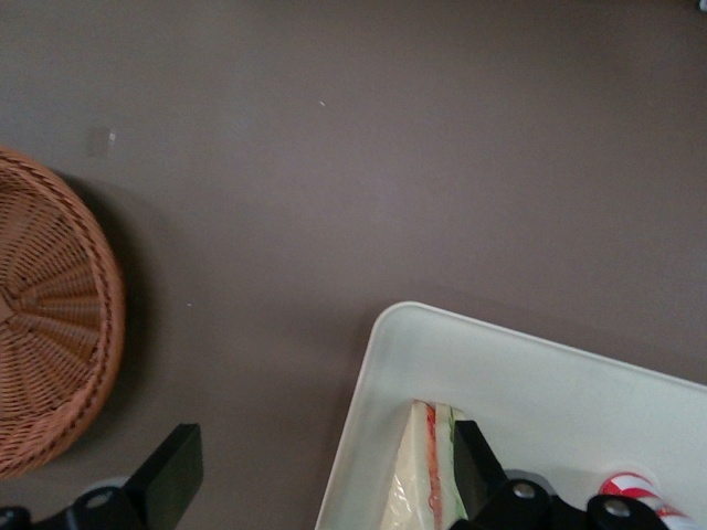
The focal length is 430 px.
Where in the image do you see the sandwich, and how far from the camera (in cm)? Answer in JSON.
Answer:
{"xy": [425, 476], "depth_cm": 36.6}

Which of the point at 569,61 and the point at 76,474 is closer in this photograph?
the point at 569,61

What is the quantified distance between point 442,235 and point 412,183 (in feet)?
0.17

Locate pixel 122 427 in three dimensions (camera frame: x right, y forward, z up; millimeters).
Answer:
(-226, 410, -151)

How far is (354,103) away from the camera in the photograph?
0.38 meters

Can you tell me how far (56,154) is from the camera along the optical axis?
405 millimetres

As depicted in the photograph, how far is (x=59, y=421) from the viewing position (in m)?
0.38

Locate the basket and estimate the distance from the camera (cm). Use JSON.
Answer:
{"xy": [44, 332], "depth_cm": 39.8}

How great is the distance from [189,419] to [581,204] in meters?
0.40

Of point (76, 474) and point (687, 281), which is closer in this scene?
point (687, 281)

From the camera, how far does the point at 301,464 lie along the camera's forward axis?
39.6 cm

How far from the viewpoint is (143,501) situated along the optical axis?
10.9cm

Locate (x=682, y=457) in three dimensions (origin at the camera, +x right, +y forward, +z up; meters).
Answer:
(0.276, 0.362, -0.158)

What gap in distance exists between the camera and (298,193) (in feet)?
1.27

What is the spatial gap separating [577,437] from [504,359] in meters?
0.09

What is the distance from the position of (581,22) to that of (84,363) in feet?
1.75

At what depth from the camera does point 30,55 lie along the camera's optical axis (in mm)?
404

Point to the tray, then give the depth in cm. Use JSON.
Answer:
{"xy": [530, 377], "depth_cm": 37.1}

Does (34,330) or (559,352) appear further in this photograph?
(34,330)

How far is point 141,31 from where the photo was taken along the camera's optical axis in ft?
1.29
